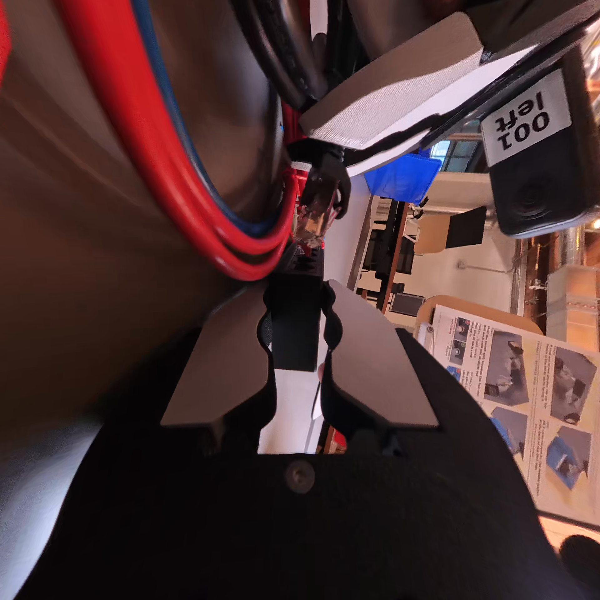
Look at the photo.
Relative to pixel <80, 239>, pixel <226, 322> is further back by 36 millimetres.
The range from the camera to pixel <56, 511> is 68 millimetres.
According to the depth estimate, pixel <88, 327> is 66 millimetres from the camera.
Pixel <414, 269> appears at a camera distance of 4870 millimetres.
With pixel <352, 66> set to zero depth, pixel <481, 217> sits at 1720 millimetres.
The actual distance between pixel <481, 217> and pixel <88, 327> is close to 2292 millimetres.
